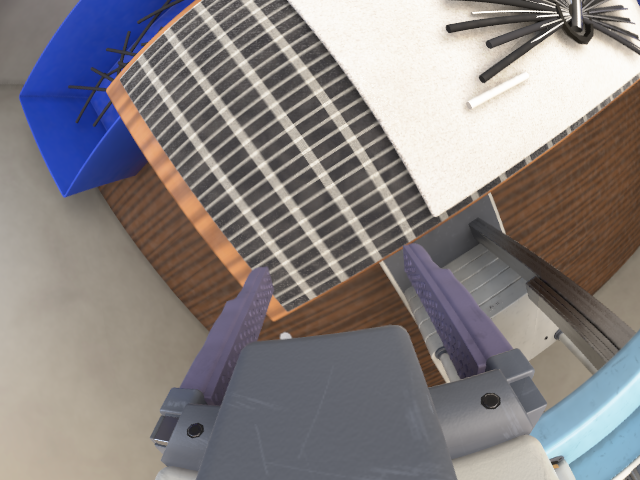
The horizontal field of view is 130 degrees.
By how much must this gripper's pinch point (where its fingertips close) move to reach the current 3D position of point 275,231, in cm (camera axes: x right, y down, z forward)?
(-9.2, -3.3, 34.9)

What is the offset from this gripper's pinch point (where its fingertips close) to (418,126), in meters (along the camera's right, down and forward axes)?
(0.156, -0.209, 0.263)

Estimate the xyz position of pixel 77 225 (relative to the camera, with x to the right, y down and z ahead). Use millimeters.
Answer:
(-1183, -71, 1017)

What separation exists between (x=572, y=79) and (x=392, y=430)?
734 mm

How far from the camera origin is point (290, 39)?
1.297 ft

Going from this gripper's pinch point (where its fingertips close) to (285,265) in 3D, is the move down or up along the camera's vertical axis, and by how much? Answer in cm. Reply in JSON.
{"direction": "down", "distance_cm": 3.2}

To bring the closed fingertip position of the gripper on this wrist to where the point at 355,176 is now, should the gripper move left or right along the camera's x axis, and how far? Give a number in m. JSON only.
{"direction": "right", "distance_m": 0.051}

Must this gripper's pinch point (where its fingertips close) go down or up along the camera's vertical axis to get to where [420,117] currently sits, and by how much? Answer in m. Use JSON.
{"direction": "up", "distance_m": 0.224}

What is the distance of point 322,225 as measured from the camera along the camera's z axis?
0.510 metres

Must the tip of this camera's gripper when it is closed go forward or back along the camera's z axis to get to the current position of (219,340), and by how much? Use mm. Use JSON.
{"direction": "back", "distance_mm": 65}

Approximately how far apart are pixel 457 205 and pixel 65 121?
1.570 meters

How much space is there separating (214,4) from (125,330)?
1270 mm

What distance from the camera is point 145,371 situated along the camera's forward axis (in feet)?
3.265

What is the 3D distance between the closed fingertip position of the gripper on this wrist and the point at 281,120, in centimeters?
36.4

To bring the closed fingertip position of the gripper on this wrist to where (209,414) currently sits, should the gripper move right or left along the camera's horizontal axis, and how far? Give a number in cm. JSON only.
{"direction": "left", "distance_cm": 3.7}

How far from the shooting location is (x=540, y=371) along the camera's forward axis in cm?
135.1

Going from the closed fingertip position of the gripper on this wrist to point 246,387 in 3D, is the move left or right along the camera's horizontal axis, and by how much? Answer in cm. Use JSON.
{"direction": "left", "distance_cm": 2.1}

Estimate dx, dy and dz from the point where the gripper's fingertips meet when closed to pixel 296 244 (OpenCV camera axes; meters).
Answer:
(-0.054, -0.009, 0.357)

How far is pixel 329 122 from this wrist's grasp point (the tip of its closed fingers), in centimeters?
35.2

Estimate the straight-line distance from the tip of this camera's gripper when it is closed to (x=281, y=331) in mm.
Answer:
1450
